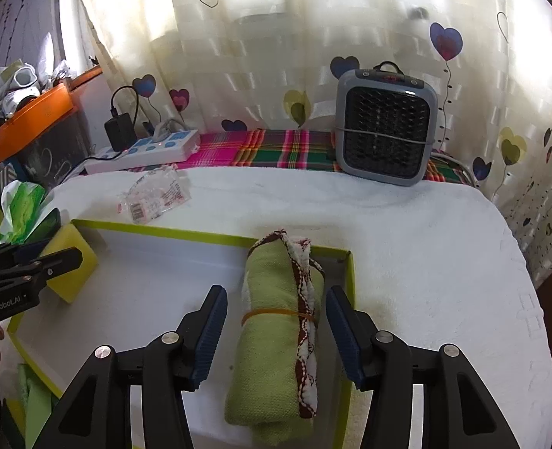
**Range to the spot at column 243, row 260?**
16.7 cm

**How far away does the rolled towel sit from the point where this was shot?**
9.1 cm

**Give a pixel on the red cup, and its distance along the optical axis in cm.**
No red cup in this image

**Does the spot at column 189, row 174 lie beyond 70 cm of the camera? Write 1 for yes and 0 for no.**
0

